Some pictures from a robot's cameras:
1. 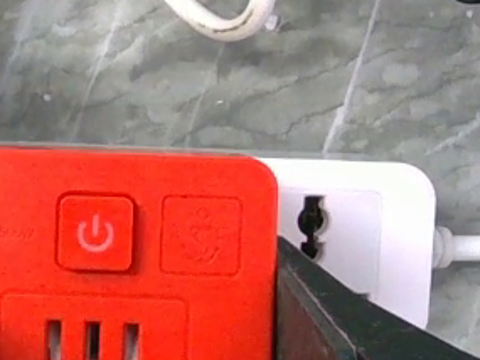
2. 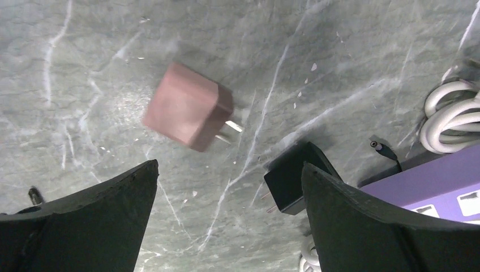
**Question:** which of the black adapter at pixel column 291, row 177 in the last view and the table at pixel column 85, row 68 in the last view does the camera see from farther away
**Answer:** The black adapter.

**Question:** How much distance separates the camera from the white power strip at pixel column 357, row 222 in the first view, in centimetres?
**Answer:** 18.4 cm.

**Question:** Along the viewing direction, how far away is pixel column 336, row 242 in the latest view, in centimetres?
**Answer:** 9.5 cm.

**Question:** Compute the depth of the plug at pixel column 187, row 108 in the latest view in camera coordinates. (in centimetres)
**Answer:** 14.8 cm.

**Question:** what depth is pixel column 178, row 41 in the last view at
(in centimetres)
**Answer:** 14.6 cm.

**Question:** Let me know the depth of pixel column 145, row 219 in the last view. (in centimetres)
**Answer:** 12.8 cm.

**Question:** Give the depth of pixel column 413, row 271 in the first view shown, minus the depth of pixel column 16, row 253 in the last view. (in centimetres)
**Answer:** 13.0 cm.

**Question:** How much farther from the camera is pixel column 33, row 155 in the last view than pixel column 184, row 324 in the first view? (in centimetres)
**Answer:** 6.3 cm.

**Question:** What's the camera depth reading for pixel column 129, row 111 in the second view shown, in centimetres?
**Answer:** 16.8 cm.

